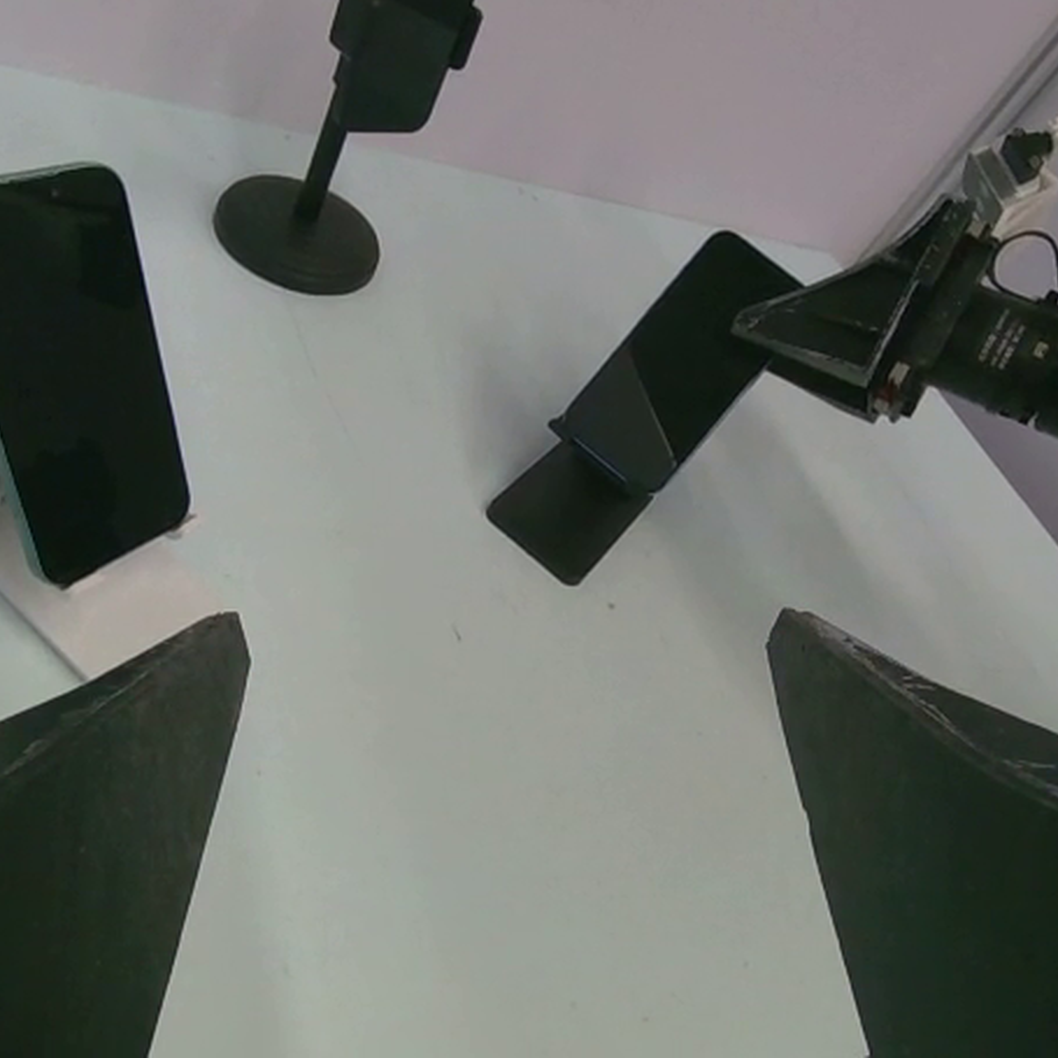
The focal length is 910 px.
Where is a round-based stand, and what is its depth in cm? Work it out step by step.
Position in the image: (329, 254)
Endpoints: (217, 206), (376, 266)
Span in the image = √((376 − 217)² + (266 − 206)²) = 170 px
Physical span ≈ 10.9 cm
Depth = focal length × physical span / span in the image = 910 × 10.9 / 170 = 58.3 cm
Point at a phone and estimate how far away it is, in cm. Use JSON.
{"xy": [33, 254], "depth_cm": 30.0}
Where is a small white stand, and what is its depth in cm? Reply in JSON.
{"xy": [101, 622], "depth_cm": 38.9}
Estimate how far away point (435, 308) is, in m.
0.644
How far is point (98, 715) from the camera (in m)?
0.099
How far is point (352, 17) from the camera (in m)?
0.466
